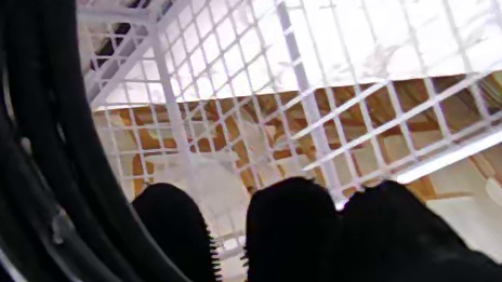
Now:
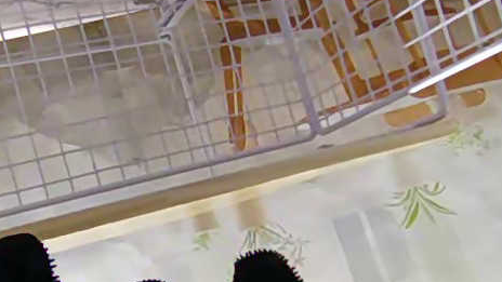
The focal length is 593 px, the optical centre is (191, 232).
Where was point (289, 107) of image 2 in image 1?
hidden
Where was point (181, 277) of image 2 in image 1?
out of view
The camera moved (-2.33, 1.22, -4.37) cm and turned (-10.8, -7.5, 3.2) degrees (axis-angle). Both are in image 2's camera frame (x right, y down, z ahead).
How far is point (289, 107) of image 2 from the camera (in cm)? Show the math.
In image 1: hidden, so can't triangulate
Depth ≈ 74.0 cm
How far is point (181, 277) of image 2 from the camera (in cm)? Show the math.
In image 1: out of view, so can't triangulate
Depth ≈ 68.1 cm
